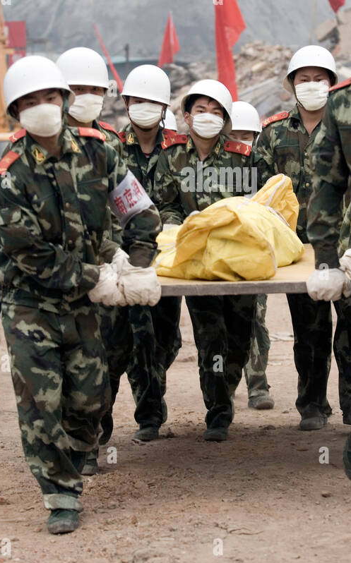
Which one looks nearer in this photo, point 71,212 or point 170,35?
point 71,212

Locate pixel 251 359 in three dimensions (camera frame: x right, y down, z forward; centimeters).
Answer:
(52, 54, 796)

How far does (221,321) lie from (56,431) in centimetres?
157

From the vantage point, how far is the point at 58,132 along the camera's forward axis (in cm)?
480

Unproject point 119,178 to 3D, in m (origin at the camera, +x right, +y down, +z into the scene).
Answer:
(-0.25, -0.45, 5.05)

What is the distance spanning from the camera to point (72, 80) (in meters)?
6.25

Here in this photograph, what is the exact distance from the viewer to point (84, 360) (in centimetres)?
497

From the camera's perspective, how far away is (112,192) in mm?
5050

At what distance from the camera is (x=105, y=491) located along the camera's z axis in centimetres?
553

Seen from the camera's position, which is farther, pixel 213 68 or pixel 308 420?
pixel 213 68

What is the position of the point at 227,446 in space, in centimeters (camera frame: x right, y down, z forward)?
(28, 90, 637)

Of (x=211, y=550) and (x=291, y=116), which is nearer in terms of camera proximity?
(x=211, y=550)

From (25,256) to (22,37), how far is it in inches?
2010

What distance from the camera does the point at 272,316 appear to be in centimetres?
1306

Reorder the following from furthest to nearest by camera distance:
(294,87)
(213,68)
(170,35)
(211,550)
(213,68), (170,35), (294,87), (211,550)

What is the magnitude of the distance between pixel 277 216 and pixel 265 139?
0.88 m

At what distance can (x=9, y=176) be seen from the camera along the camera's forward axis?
4.79m

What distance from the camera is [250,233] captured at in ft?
17.5

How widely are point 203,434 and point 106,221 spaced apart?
6.88 feet

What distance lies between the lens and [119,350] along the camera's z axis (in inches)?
241

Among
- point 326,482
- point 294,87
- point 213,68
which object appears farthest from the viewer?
point 213,68

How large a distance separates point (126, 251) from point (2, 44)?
62.4 feet

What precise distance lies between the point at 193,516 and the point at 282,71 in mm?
24184
